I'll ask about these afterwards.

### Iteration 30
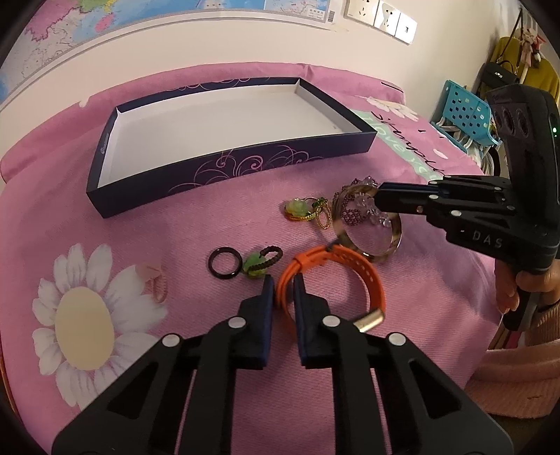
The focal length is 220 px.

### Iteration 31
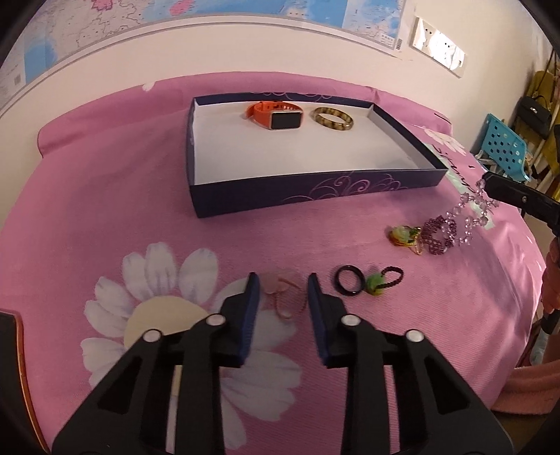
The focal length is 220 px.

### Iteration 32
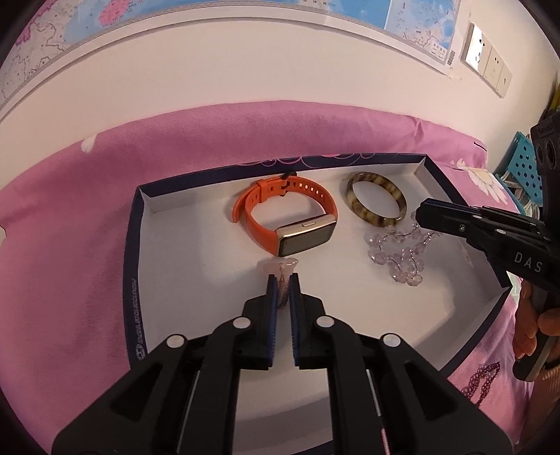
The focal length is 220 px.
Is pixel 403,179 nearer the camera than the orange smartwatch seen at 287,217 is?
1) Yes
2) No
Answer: 2
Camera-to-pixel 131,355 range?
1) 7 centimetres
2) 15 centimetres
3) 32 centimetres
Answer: 1
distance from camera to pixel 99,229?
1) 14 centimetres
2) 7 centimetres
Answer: 1
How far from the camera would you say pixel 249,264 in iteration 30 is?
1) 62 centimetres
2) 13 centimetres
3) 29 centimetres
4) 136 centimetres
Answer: 2
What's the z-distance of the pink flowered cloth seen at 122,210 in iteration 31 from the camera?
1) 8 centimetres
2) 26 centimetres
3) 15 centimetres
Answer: 3
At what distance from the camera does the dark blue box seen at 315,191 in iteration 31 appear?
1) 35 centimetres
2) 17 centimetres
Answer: 2
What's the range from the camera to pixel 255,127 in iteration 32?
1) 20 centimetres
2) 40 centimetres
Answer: 1
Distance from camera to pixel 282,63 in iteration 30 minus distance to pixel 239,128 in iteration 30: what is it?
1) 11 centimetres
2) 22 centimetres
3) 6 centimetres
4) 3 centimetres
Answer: 1
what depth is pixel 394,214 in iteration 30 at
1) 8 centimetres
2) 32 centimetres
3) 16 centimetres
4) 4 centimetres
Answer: 3
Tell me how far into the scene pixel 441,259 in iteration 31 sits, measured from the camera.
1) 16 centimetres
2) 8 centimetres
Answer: 1
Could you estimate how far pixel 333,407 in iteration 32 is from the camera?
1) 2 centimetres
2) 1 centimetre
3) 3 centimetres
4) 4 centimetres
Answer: 4
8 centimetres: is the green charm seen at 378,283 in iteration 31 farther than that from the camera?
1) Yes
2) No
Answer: 1
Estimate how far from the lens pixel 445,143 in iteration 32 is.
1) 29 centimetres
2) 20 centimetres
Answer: 1
